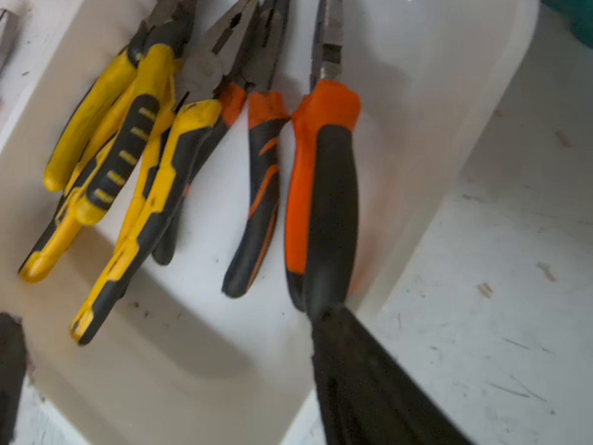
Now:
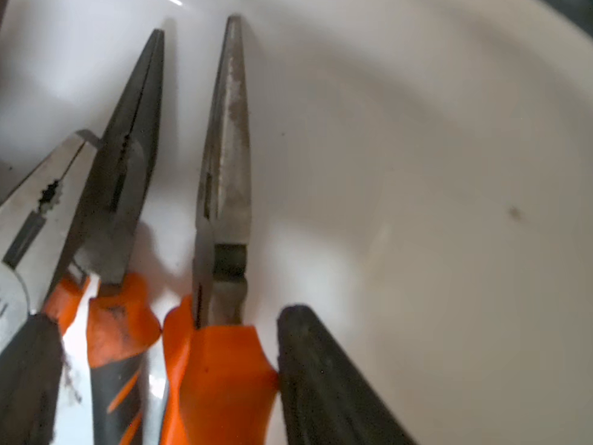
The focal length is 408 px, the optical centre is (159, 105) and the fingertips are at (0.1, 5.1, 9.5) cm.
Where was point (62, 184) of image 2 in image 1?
[241, 15]
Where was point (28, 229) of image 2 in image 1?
[223, 36]
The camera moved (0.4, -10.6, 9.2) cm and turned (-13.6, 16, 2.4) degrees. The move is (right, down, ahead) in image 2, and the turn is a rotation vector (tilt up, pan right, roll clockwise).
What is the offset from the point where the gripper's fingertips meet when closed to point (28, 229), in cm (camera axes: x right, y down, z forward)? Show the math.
In image 1: (223, 36)
Lens distortion: small
Corrected for the turn = (223, 36) rotated by (13.6, -16, -2.4) degrees = (103, -70)
Shift in y = -70 - 229 = -299 px
Pixels from centre = -70 - 105 = -175 px
Depth = (focal length * move down - pixels from centre * move ahead) / shift = (408 * (-10.6) - (-175) * 9.2) / (-299) = (-4324.8 - (-1610)) / (-299) = -2714.8 / (-299) = 9.1 cm
Right of the camera ≈ -2.9 cm
Down from the camera ≈ 2.6 cm
Offset = (right, down, depth) - fingertips = (-2.9, 2.6, 9.1) - (0.1, 5.1, 9.5) = (-3.0, -2.5, -0.4) cm
Would closing now pinch that exact spot? no
